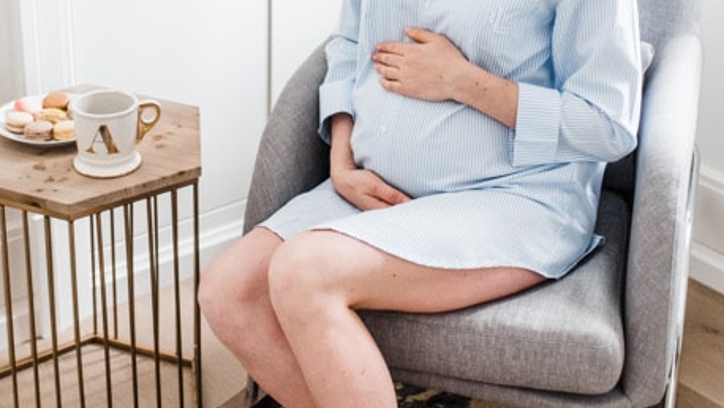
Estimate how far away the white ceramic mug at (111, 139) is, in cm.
191.6
